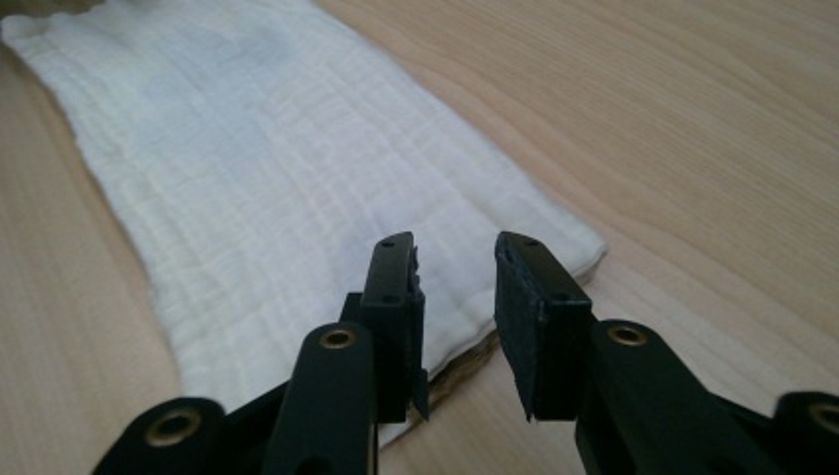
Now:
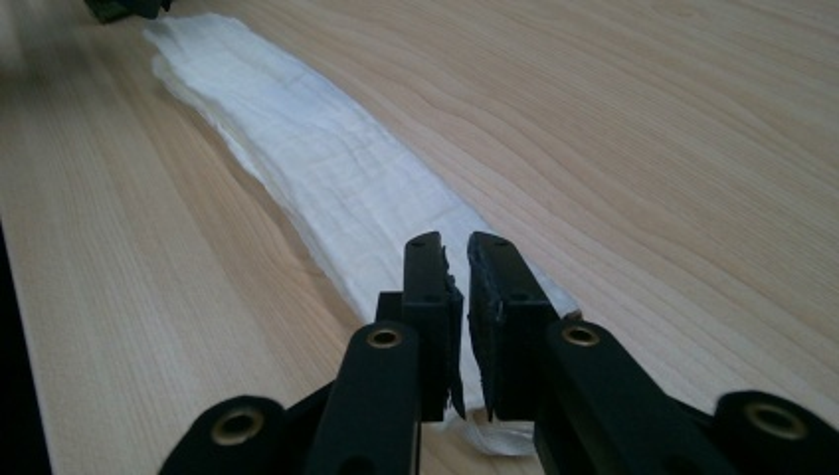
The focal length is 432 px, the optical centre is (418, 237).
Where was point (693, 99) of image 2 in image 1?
[681, 51]
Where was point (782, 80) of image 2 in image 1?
[784, 23]
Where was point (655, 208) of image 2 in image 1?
[636, 187]
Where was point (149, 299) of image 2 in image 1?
[33, 326]
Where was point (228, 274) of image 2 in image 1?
[130, 289]
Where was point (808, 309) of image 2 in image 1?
[814, 305]
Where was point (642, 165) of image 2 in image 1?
[621, 133]
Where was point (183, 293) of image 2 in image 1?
[75, 316]
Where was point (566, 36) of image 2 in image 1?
out of view
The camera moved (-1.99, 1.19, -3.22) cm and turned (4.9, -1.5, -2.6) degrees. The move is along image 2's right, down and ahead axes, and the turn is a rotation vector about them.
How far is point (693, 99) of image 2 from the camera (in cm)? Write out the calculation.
Same point in image 1: (681, 51)
Lens distortion: small
Corrected for the turn = (681, 51) rotated by (-4.9, 1.5, 2.6) degrees = (695, 103)
Parallax in y = 103 − 99 = 4 px, too small to triangulate
Depth by eye ≈ 24.3 cm
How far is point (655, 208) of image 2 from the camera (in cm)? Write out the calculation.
Same point in image 1: (636, 187)
Lens distortion: small
Corrected for the turn = (636, 187) rotated by (-4.9, 1.5, 2.6) degrees = (650, 234)
Parallax in y = 234 − 208 = 26 px
Pixels from centre = 234 − 237 = -3 px
Depth = (focal length × move down − pixels from centre × move ahead) / parallax = (432 × 1.19 − (-3) × (-3.22)) / 26 = (514.08 − 9.66) / 26 = 504.42 / 26 = 19.4 cm
